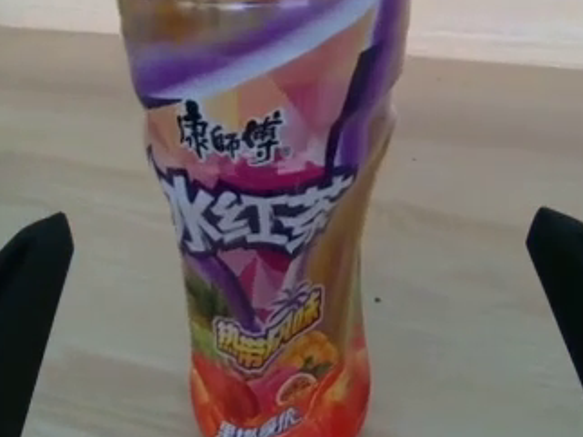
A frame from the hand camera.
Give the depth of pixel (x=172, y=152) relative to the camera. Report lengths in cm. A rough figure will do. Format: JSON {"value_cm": 13}
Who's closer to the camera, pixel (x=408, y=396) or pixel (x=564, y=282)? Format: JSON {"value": "pixel (x=564, y=282)"}
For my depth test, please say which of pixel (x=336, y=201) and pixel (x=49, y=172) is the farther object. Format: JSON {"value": "pixel (x=49, y=172)"}
